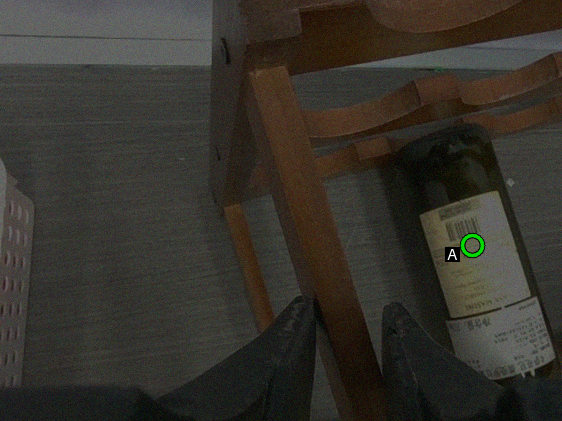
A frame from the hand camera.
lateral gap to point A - Right 8.3 cm
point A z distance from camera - 33.9 cm
